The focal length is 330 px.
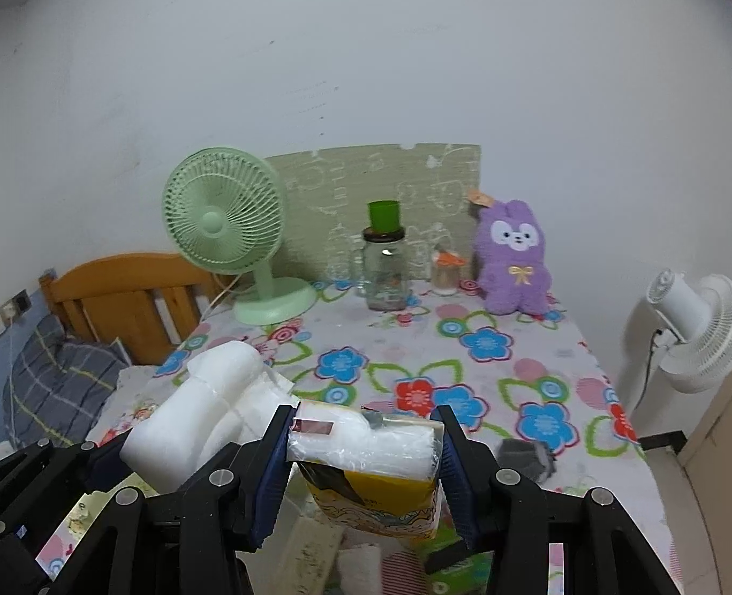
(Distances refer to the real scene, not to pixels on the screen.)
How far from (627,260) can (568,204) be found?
22.0cm

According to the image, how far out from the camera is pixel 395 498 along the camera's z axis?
0.272ft

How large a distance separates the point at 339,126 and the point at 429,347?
0.447 m

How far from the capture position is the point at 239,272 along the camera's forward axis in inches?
21.03

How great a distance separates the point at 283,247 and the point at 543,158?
23.06 inches

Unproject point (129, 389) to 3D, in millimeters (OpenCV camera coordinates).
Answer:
(-520, 187, 566)

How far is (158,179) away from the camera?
2.178 feet

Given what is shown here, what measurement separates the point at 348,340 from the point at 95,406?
2.535 feet

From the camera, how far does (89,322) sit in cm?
89.3

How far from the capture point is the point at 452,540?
0.202 metres

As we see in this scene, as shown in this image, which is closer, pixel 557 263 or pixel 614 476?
pixel 614 476

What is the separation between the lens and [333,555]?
20.8cm

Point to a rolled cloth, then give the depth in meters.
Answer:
(360, 589), 0.178 meters

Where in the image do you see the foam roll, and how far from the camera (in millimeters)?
(201, 407), 123 millimeters

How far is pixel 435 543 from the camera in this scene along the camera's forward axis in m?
0.202

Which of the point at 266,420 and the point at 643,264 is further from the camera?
the point at 643,264

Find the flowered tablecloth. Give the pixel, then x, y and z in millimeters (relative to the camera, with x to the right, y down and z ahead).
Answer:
[484, 371], at (162, 98, 422)

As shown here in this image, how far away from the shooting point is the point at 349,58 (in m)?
0.514

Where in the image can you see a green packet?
(452,573)

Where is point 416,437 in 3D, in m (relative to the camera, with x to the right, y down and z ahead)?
(0.015, 0.041, 0.090)

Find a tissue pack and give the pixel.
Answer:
[371, 504]

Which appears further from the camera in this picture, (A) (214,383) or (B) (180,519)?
(A) (214,383)
